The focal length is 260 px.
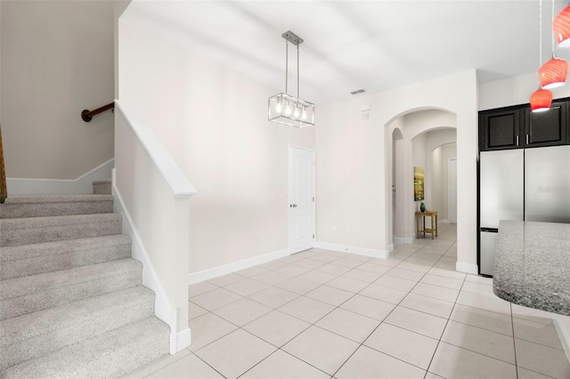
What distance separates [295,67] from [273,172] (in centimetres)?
177

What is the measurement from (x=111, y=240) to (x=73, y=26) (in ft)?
10.9

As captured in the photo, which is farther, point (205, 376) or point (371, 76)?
point (371, 76)

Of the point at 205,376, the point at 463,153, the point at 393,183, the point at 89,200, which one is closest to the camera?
the point at 205,376

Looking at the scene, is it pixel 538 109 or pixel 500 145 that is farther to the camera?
pixel 500 145

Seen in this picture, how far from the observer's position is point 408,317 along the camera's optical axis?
8.43 ft

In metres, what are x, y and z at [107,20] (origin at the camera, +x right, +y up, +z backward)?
(-2.72, 2.58, -3.92)

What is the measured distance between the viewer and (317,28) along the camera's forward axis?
9.53 ft

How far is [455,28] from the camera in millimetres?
2910

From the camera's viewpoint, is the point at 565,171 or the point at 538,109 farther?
the point at 565,171

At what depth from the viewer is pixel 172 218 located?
6.67ft

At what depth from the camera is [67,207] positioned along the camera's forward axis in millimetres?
2619

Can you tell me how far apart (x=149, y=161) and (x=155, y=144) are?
0.20 metres

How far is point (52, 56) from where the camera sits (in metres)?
3.42

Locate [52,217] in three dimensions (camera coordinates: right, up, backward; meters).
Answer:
(-2.14, -0.26, -2.37)

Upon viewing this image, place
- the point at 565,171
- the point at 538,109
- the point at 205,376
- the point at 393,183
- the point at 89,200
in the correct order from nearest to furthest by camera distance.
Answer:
the point at 205,376, the point at 538,109, the point at 89,200, the point at 565,171, the point at 393,183

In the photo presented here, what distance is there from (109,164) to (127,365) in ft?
10.3

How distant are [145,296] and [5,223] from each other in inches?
49.5

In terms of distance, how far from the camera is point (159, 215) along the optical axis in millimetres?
2186

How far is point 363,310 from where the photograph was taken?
2.72 metres

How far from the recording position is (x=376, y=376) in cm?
176

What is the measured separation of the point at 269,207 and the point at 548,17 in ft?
13.7

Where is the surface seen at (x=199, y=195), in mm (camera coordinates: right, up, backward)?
(-1186, -81, -3580)
